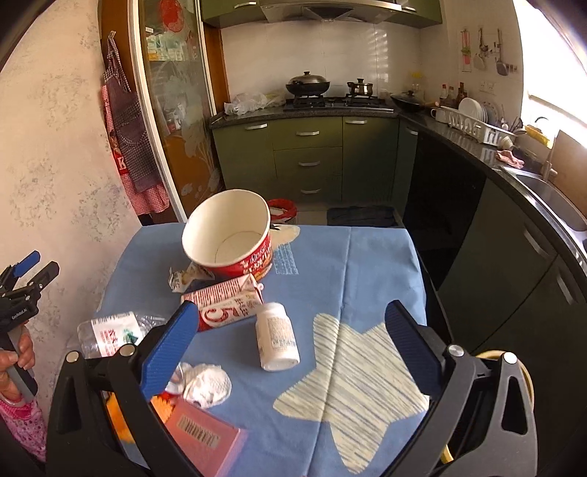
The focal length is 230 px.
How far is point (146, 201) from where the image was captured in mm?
982

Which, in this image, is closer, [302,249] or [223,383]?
[223,383]

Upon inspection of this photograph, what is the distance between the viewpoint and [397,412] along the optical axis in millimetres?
186

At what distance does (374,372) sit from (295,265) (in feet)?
0.701

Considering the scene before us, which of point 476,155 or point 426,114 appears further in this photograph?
point 426,114

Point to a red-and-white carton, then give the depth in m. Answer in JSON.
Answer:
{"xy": [228, 304], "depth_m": 0.281}

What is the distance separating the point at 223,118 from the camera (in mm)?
1355

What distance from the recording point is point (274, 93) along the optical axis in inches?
59.86

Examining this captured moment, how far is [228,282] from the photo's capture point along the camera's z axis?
0.959ft

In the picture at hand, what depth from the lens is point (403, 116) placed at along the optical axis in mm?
1138

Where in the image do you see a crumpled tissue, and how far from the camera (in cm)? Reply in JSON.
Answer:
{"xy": [207, 385], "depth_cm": 21.9}

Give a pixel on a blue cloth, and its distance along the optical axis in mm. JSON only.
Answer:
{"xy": [367, 264], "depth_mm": 365}

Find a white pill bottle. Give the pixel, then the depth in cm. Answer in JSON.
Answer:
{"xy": [275, 337], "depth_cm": 22.7}

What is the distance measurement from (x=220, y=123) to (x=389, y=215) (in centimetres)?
136.9

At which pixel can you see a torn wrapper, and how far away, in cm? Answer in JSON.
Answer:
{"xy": [182, 279], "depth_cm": 34.4}

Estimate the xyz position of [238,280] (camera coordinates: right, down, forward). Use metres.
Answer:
(-0.069, 0.054, 0.290)

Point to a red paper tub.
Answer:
(234, 239)

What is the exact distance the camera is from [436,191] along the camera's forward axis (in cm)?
96.7

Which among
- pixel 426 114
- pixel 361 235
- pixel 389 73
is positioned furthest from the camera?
pixel 389 73

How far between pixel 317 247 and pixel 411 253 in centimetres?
17.1

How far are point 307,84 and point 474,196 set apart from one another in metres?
1.199

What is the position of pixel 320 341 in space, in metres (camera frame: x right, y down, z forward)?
(0.039, 0.135, 0.277)

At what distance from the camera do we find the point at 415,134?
1.060 m
